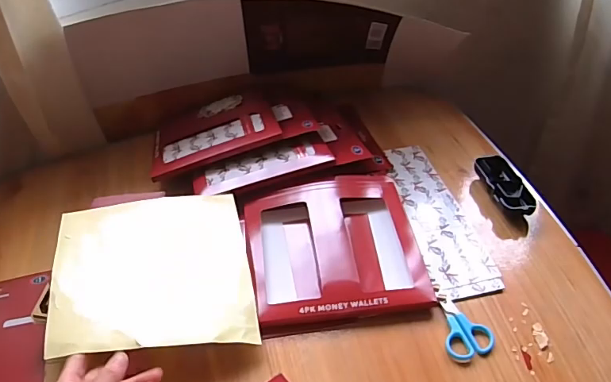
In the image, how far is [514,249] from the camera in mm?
565

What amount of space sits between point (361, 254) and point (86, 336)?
305mm

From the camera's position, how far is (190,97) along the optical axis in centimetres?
78.6

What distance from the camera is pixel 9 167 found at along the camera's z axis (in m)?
0.75

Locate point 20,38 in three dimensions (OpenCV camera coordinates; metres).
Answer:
(-0.390, -0.241, 0.595)

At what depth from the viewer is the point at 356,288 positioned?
499 millimetres

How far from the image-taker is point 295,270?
0.54m

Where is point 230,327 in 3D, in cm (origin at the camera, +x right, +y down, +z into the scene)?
(-7.1, 12.9, 44.8)

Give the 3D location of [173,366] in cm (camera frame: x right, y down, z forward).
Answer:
(-12.9, 17.1, 44.6)

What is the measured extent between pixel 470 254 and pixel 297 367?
25.2 cm

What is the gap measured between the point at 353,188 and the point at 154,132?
362mm

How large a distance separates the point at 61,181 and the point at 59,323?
36.9 cm

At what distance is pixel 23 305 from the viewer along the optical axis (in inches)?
20.34

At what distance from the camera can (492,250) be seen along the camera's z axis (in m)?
0.56

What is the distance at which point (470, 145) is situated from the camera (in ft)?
2.43

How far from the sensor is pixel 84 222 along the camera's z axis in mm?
532
